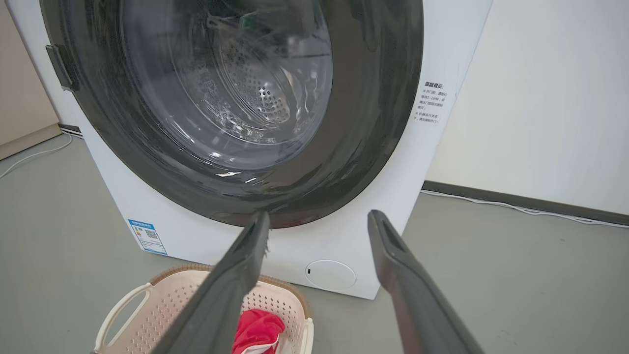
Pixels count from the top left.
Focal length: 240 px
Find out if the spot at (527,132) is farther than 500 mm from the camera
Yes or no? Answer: Yes.
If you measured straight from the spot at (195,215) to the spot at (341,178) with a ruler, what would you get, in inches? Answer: 12.4
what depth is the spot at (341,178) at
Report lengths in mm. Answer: 329
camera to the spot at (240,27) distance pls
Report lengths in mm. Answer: 323
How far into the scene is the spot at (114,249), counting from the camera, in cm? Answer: 63.0
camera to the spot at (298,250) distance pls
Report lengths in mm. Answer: 477
